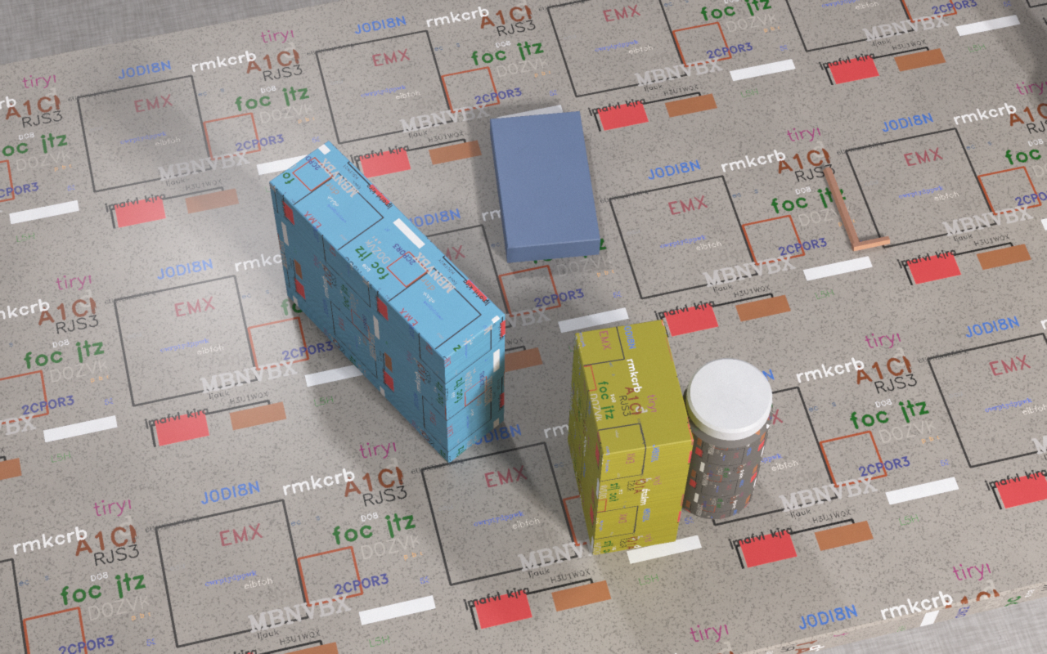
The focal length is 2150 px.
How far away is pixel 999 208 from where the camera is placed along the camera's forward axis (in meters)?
1.777

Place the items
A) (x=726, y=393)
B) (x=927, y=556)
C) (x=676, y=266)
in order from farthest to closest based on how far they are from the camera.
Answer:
1. (x=676, y=266)
2. (x=927, y=556)
3. (x=726, y=393)

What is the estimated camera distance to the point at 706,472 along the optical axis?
1.561 metres

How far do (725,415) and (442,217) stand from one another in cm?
36.2

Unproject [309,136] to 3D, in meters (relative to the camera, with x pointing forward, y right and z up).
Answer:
(1.804, -0.180, 0.160)

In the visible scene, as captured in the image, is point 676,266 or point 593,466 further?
point 676,266

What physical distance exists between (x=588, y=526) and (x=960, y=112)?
1.671 feet

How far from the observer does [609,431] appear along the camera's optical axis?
147.8 centimetres

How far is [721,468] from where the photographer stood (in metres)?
1.551

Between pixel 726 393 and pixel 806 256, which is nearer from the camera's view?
pixel 726 393

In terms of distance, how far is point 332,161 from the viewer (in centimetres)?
159.3

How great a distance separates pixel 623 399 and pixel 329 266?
10.03 inches

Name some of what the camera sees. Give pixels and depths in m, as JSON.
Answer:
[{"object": "box", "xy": [390, 301], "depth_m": 1.533}, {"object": "jar", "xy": [725, 436], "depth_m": 1.512}]

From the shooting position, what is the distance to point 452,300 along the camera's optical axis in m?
1.534

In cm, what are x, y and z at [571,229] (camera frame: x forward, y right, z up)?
(173.3, 3.9, 7.9)

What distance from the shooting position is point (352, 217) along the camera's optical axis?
156.8 cm

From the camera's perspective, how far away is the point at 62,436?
5.448ft

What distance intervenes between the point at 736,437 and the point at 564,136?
37.3cm
